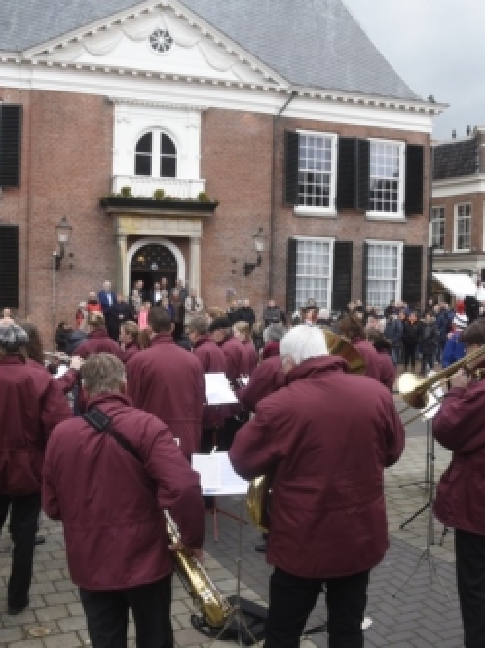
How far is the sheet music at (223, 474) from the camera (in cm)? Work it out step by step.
Endpoints: (192, 455), (247, 493)
True size ≈ 43.8 cm
Apparent size = sqrt((247 - 192)^2 + (493 - 455)^2) = 67 px
Focal length ≈ 750 px
Distance from the camera = focal length * true size / apparent size = 750 * 43.8 / 67 = 490.3 cm
